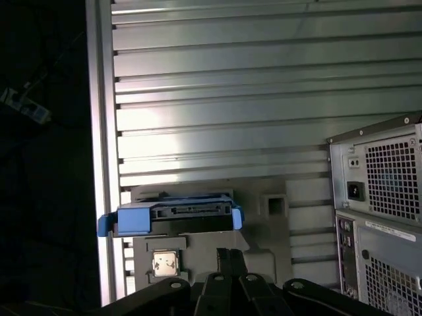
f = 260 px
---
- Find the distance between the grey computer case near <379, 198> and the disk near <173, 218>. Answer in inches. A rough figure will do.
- roughly 9 inches
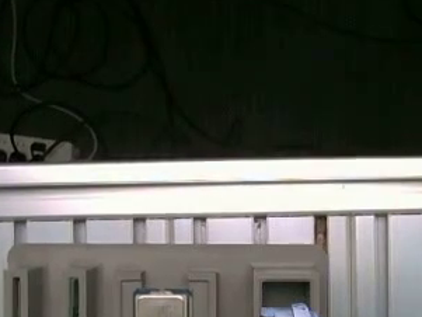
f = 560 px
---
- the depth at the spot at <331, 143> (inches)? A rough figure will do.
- roughly 47 inches
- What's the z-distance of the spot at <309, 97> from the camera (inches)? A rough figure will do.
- roughly 47 inches
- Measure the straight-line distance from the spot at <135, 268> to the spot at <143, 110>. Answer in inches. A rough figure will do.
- roughly 36 inches
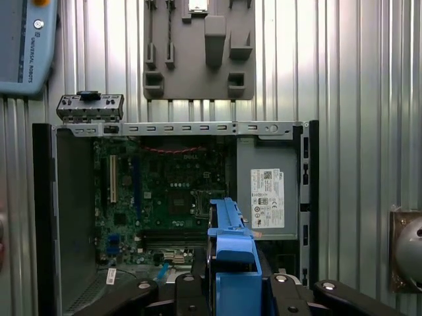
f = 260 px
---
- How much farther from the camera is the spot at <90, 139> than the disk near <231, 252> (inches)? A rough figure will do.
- roughly 14 inches
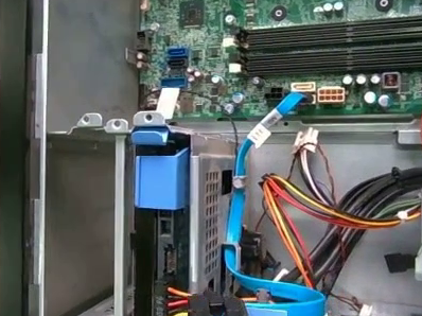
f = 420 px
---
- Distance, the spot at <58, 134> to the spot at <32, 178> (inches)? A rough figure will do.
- roughly 1 inch
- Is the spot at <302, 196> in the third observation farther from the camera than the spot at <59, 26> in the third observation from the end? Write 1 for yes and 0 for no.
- 0
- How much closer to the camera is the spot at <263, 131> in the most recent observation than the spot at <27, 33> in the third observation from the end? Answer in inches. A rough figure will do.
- 40 inches
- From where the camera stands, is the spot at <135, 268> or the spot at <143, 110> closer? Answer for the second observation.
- the spot at <135, 268>
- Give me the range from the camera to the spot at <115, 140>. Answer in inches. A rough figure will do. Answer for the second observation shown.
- roughly 49 inches
